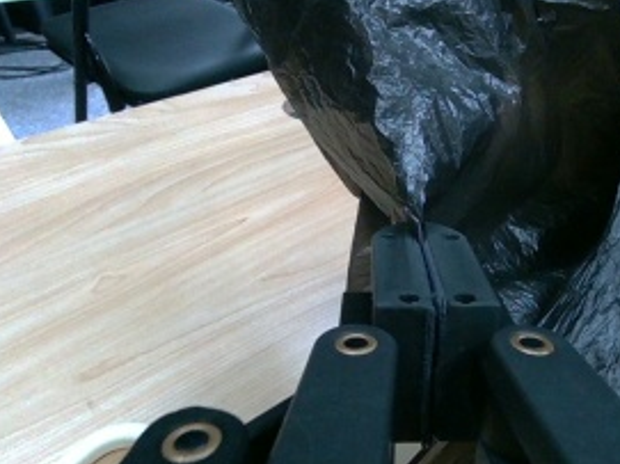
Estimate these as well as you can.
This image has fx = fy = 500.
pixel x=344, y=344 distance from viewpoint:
75 millimeters
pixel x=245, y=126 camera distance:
469 millimeters
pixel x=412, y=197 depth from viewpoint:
113 millimeters
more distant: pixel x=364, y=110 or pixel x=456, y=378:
Pixel x=364, y=110
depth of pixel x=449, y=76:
128 millimeters
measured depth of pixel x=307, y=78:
135 millimeters
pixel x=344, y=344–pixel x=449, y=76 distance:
84 millimeters
